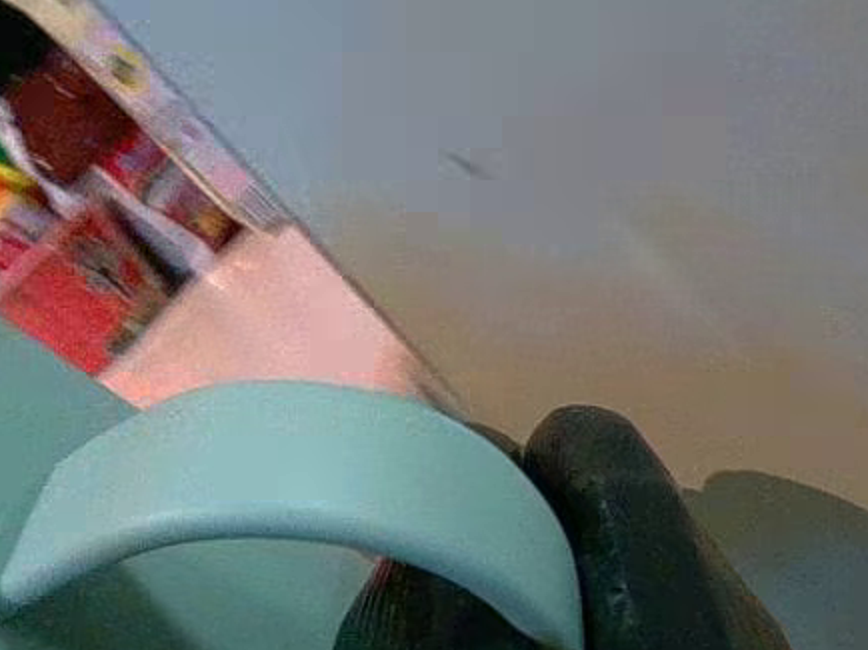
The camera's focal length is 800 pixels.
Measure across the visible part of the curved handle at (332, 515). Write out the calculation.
Real size ~ 4.5 cm
Endpoints: (45, 487), (564, 539)
Size in pixels = sqrt((564 - 45)**2 + (539 - 487)**2) = 522 px
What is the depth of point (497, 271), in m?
0.12
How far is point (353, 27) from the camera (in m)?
0.10
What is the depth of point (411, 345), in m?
0.13
